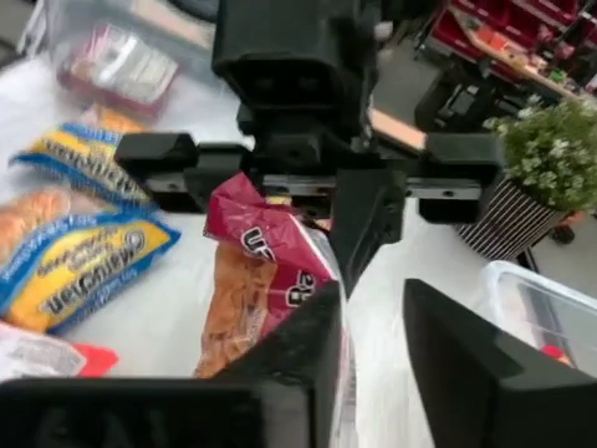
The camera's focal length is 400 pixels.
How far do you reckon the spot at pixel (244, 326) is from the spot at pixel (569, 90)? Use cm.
It comes to 326.1 cm.
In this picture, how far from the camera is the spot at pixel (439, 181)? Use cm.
I'd say 17.9 cm.
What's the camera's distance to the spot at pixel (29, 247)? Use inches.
About 11.8 in.
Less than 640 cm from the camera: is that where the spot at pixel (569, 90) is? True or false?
true
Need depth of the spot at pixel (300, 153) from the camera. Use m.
The spot at pixel (300, 153) sits about 0.184 m away.
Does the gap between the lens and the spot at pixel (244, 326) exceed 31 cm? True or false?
false
